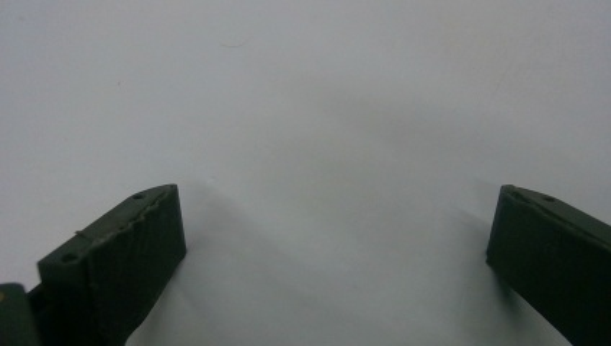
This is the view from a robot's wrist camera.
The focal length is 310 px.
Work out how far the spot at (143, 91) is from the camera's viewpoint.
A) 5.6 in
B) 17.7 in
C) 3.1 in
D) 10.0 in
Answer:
A)
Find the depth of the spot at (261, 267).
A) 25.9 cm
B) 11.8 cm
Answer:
B)
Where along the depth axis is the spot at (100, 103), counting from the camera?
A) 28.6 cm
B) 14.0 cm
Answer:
B)
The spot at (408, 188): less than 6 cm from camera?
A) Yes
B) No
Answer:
B)
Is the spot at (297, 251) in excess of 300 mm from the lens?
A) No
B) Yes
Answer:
A)
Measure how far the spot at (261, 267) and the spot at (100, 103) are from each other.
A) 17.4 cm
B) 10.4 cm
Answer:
B)
